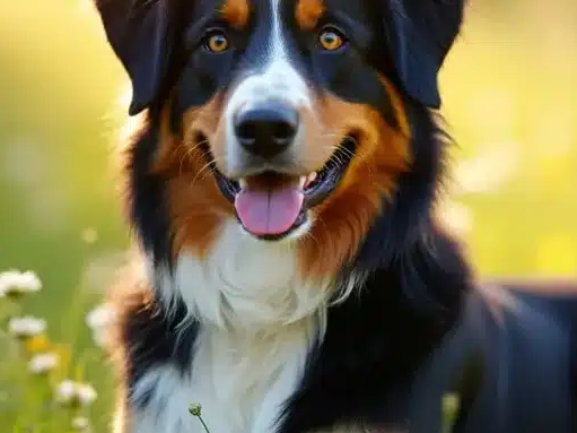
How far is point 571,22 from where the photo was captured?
50.8ft

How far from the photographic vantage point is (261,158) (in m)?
3.79

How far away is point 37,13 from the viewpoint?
14856 millimetres

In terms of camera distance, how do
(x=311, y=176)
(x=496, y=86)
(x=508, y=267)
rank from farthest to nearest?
(x=496, y=86) > (x=508, y=267) > (x=311, y=176)

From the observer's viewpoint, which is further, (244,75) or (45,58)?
(45,58)

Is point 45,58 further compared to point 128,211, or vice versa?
point 45,58

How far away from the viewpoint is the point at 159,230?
4211 mm

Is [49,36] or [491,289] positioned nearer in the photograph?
[491,289]

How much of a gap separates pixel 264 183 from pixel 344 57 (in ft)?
1.52

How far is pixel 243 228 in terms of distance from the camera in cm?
400

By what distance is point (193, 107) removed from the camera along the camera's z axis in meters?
4.09

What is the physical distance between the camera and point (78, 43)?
1391 centimetres

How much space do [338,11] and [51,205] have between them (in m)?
5.24

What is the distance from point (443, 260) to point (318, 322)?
1.47 ft

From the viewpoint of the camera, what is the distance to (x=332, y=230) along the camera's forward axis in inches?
160

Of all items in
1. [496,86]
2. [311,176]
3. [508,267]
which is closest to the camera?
[311,176]

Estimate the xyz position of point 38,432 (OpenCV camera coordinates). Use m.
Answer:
(-0.82, 0.71, 4.54)

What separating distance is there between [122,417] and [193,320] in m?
0.36

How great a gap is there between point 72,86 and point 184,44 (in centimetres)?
844

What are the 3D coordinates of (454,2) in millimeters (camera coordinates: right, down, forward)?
(524, -672, 4352)

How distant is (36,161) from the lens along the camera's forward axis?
32.9 ft

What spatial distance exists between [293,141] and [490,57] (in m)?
10.3

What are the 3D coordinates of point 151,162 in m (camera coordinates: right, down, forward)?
(-0.42, -0.16, 4.23)
